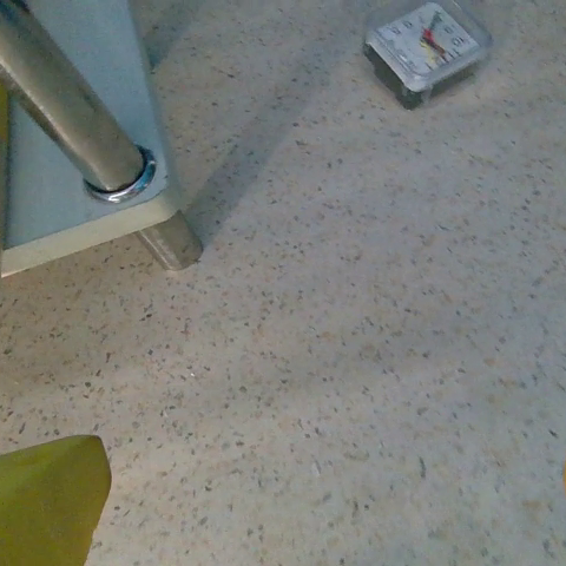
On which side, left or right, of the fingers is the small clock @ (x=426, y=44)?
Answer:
right
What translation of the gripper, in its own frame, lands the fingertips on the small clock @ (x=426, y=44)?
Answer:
right by 56 mm, then up by 82 mm, then forward by 243 mm
